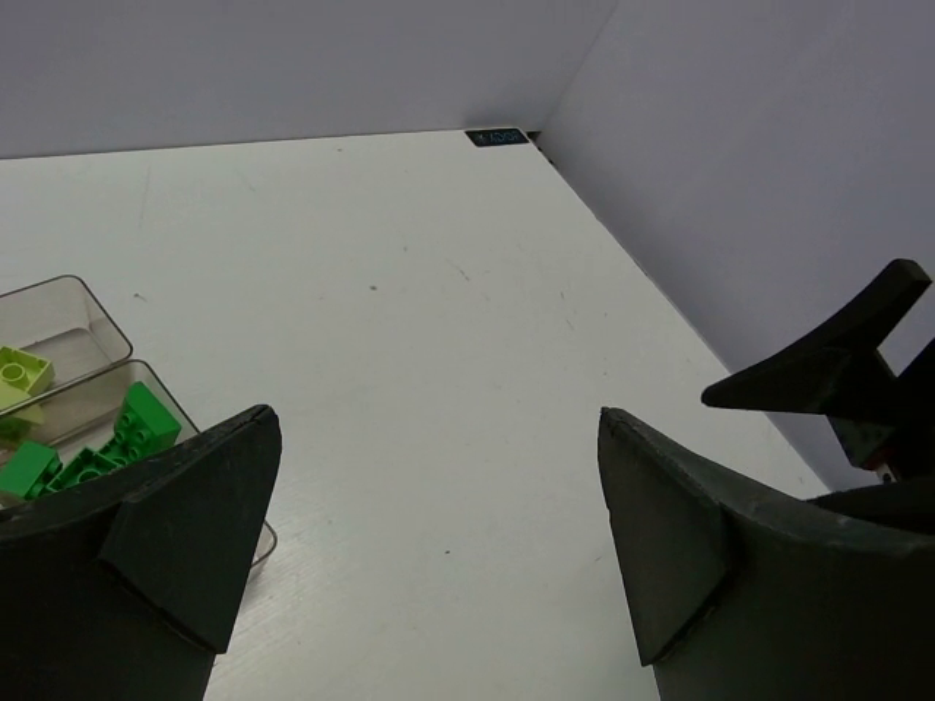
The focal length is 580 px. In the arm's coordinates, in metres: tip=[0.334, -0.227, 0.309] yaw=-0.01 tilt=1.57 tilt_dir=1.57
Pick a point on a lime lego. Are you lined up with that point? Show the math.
Lime lego: at (24, 371)
Going straight down, the gripper lands at: (264, 654)
Offset right in the picture ≈ -0.193 m
Offset up in the picture ≈ 0.146 m
Picture right, in the arm's axes = (cos(yaw), sin(yaw)) = (cos(-0.01), sin(-0.01)) = (1.000, -0.010)
Picture up, in the arm's axes = (-sin(yaw), cos(yaw)) = (0.010, 1.000)
Move = offset right × picture right + offset up × picture up = -0.193 × (1.000, -0.010) + 0.146 × (0.010, 1.000) = (-0.192, 0.148) m
Target = tip + move = (0.334, -0.227) + (-0.192, 0.148) = (0.142, -0.079) m
Distance to move = √((-0.192)² + 0.148²) = 0.242 m
Lined up (within 0.02 m)? 0.242 ≥ 0.02, so no
